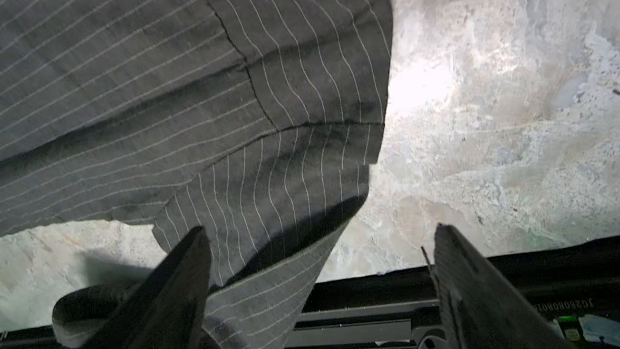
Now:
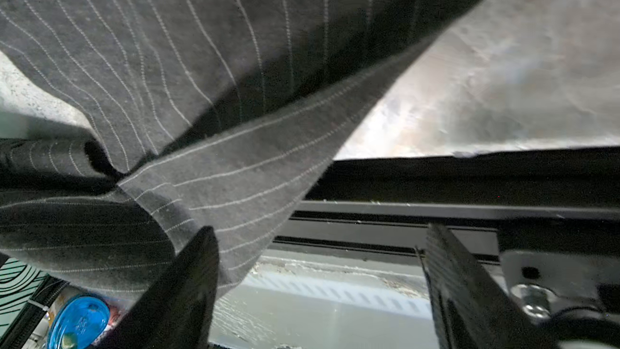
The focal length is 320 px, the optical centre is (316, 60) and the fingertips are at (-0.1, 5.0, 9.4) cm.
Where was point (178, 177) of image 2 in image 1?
[235, 299]
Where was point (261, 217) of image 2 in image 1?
[281, 321]
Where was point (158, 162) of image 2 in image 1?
[221, 291]
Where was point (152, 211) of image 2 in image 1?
[209, 330]
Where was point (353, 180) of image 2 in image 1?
[333, 295]
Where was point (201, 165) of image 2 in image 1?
[252, 288]
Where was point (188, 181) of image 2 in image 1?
[242, 300]
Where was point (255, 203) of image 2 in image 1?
[280, 307]
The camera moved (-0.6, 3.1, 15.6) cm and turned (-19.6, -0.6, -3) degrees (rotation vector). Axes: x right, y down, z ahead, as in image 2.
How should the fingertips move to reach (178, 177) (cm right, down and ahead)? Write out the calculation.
Match in image 1: (235, 299)
Lens distortion: small
Without the rotation = (235, 299) rotated by (19.6, 0.6, 3) degrees = (243, 155)
Disparity in x = 243 − 178 = 65 px
Pixels from centre = 243 − 316 = -73 px
Depth = (focal length × move right − pixels from centre × move ahead) ÷ disparity = (320 × (-0.6) − (-73) × 15.6) ÷ 65 = (-192 − (-1138.8)) ÷ 65 = 946.8 ÷ 65 = 14.6 cm
Right of the camera ≈ -6.3 cm
Down from the camera ≈ 5.0 cm
From the fingertips = (right, down, depth) − fingertips = (-6.3, 5.0, 14.6) − (-0.1, 5.0, 9.4) = (-6.2, 0.0, 5.2) cm
Is that point where the fingertips would close? no
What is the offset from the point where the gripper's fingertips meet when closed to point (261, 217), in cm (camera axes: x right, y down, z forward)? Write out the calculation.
Match in image 1: (281, 321)
Lens distortion: small, but non-square pixels can throw off triangulation
Estimated depth ≈ 13.2 cm
Right of the camera ≈ -2.3 cm
Down from the camera ≈ 6.1 cm
From the fingertips = (right, down, depth) − fingertips = (-2.3, 6.1, 13.2) − (-0.1, 5.0, 9.4) = (-2.2, 1.1, 3.8) cm
Is that point where the fingertips would close? no
